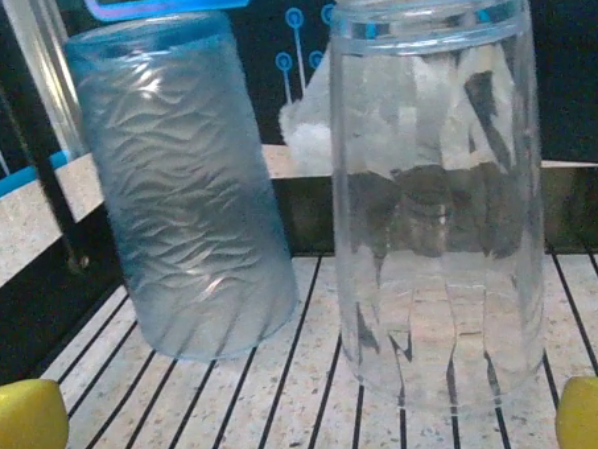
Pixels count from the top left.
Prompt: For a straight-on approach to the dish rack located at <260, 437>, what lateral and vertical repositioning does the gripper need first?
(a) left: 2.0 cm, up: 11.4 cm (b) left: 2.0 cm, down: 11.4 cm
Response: b

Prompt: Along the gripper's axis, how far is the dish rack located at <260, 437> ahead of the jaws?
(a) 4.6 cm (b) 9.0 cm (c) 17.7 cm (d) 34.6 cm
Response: b

